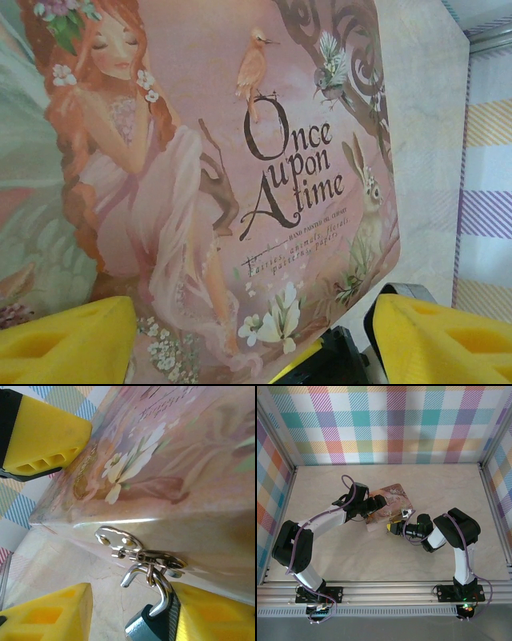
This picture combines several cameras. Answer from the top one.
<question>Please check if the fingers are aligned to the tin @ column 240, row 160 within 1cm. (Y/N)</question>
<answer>N.</answer>
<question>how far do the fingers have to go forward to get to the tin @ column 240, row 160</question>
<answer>1.9in.</answer>
